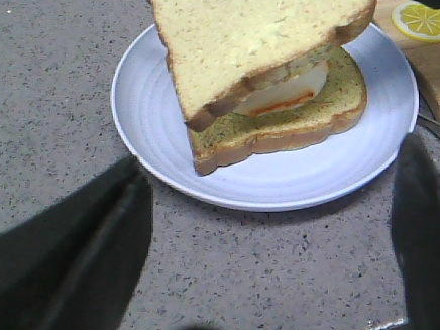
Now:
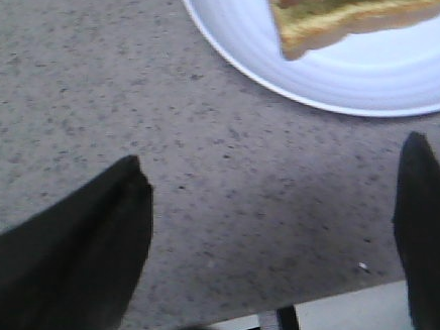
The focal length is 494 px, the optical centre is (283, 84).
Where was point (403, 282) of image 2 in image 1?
out of view
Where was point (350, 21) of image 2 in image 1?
[253, 141]
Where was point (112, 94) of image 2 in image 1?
[36, 208]
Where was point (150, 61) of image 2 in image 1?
[76, 179]
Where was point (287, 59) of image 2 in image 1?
[199, 174]
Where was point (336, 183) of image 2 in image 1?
[237, 279]
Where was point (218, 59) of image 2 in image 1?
hidden
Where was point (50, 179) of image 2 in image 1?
out of view
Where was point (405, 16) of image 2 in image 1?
[296, 139]
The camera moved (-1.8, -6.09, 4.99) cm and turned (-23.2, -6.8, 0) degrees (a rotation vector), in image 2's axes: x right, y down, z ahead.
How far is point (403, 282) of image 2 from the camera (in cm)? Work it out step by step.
Match in image 1: out of view, so can't triangulate
Estimated depth: about 23.2 cm
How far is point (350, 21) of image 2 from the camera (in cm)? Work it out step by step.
Match in image 1: (253, 141)
Lens distortion: small
Without the rotation = (253, 141) rotated by (23.2, 6.8, 0) degrees = (313, -64)
Disparity in y = -64 - 21 = -85 px
Pixels from centre = -64 - 84 = -148 px
Depth = (focal length * move down - pixels from centre * move ahead) / disparity = (494 * (-6.09) - (-148) * 4.99) / (-85) = (-3008.46 - (-738.52)) / (-85) = -2269.94 / (-85) = 26.7 cm
